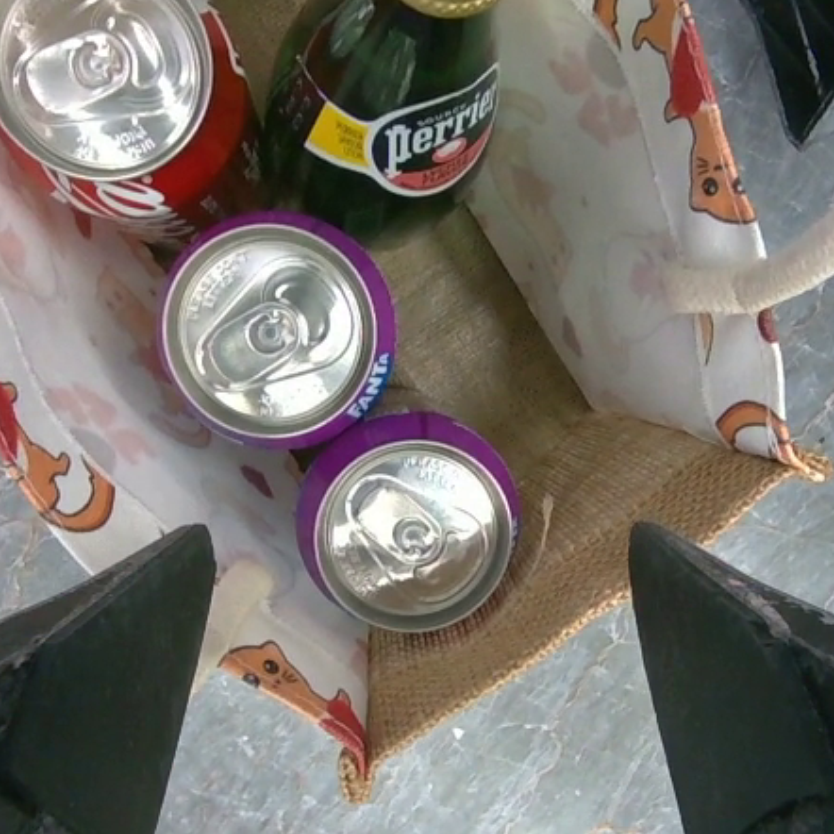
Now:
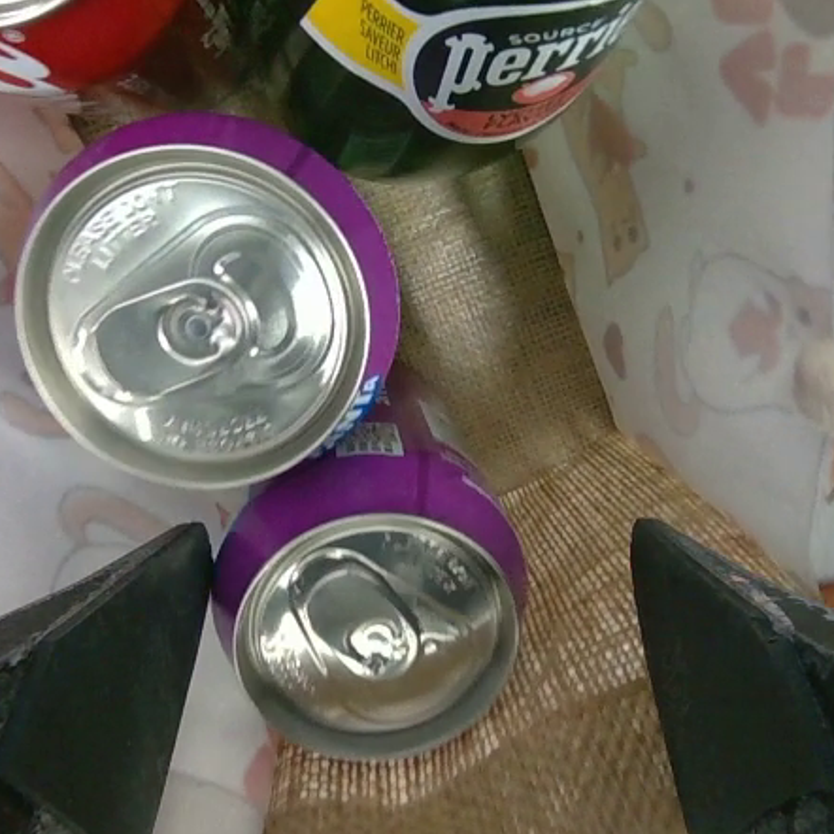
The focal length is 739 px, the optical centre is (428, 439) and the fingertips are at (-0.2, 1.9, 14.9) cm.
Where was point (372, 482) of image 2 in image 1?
[392, 426]
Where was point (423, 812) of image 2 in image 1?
[472, 648]
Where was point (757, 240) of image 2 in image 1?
[628, 220]
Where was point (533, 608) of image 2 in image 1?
[535, 523]
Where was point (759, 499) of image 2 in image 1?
[672, 388]
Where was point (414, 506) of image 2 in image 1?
[420, 435]
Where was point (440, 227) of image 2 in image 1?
[426, 284]
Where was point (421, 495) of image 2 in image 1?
[424, 429]
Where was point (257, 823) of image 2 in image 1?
[365, 688]
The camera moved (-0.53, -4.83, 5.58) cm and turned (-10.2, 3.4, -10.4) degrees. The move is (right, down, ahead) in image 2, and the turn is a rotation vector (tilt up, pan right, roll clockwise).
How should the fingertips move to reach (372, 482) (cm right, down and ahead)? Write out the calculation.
Same point in image 1: (392, 426)
Lens distortion: small
Corrected for the turn = (392, 426) rotated by (10.2, -3.4, 10.4) degrees = (362, 282)
Shift in y = 282 - 482 = -200 px
Pixels from centre = 282 - 439 = -157 px
Depth = (focal length * move down - pixels from centre * move ahead) / shift = (739 * (-4.83) - (-157) * 5.58) / (-200) = (-3569.37 - (-876.06)) / (-200) = -2693.31 / (-200) = 13.5 cm
Right of the camera = (x - centre x) * depth / focal length = (372 - 428) * 13.5 / 739 = -1.0 cm
Down from the camera = (y - centre y) * depth / focal length = (482 - 439) * 13.5 / 739 = 0.8 cm
From the fingertips = (right, down, depth) - fingertips = (-1.0, 0.8, 13.5) - (-0.2, 1.9, 14.9) = (-0.8, -1.1, -1.4) cm
Between the fingers? no
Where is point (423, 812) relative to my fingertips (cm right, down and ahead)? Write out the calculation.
Same point in image 1: (472, 648)
Lens distortion: small
Corrected for the turn = (472, 648) rotated by (10.2, -3.4, 10.4) degrees = (402, 512)
Shift in y = 512 - 812 = -300 px
Pixels from centre = 512 - 439 = 73 px
Depth = (focal length * move down - pixels from centre * move ahead) / shift = (739 * (-4.83) - 73 * 5.58) / (-300) = (-3569.37 - 407.34) / (-300) = -3976.71 / (-300) = 13.3 cm
Right of the camera = (x - centre x) * depth / focal length = (423 - 428) * 13.3 / 739 = -0.1 cm
Down from the camera = (y - centre y) * depth / focal length = (812 - 439) * 13.3 / 739 = 6.7 cm
From the fingertips = (right, down, depth) - fingertips = (-0.1, 6.7, 13.3) - (-0.2, 1.9, 14.9) = (0.1, 4.8, -1.6) cm
Between the fingers? no
